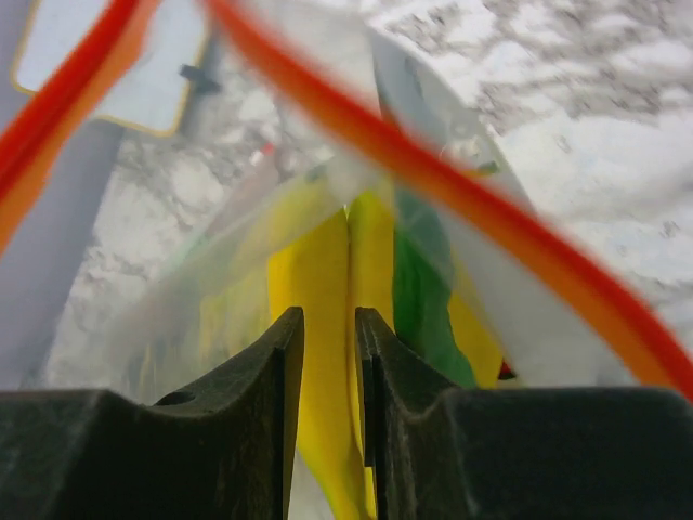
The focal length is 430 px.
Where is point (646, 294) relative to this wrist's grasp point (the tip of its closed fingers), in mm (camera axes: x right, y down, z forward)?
(170, -1, 82)

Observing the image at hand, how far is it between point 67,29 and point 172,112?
16.0cm

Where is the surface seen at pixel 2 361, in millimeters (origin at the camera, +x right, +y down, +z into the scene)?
(-503, 144, 613)

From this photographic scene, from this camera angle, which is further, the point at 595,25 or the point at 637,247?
the point at 595,25

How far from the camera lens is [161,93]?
483mm

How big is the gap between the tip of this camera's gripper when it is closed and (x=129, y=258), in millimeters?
474

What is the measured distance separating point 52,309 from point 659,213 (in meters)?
0.749

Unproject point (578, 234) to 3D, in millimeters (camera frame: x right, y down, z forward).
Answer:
(139, -17, 255)

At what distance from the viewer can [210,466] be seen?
0.055 m

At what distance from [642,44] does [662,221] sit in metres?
0.111

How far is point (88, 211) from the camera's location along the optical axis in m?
0.630

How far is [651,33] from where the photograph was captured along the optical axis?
0.829 ft

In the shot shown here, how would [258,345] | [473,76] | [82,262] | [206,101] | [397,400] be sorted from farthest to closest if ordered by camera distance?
[82,262] > [206,101] > [473,76] > [258,345] > [397,400]

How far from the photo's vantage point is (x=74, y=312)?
1.955ft

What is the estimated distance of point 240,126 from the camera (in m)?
0.458

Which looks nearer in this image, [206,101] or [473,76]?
[473,76]

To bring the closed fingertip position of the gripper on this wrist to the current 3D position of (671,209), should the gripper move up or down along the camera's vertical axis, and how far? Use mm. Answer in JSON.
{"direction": "up", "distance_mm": 47}

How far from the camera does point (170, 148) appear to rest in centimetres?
53.0

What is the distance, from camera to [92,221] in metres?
0.615

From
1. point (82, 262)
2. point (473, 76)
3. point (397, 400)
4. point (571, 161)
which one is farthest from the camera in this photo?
point (82, 262)

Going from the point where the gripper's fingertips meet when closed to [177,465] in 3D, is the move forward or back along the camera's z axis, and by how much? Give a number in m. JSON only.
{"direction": "back", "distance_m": 0.103}

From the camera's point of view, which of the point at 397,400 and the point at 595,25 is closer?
the point at 397,400

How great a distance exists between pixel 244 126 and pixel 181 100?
0.091 m

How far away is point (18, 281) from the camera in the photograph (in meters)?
0.594

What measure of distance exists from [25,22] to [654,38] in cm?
64.1

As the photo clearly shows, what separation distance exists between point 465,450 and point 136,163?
2.066ft

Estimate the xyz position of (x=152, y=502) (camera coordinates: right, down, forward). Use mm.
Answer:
(-19, 23, 41)
